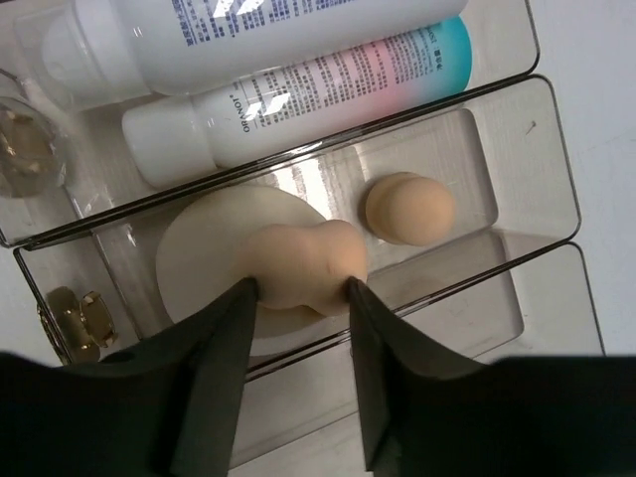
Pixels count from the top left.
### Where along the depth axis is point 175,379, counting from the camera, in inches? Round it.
Around 3 in.

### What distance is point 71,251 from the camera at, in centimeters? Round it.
I'd say 20 cm.

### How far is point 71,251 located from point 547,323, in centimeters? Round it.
Just about 29 cm.

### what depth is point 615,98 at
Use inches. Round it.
About 10 in.

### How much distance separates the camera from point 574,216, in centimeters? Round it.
It's 25 cm away.

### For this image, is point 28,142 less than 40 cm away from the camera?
yes

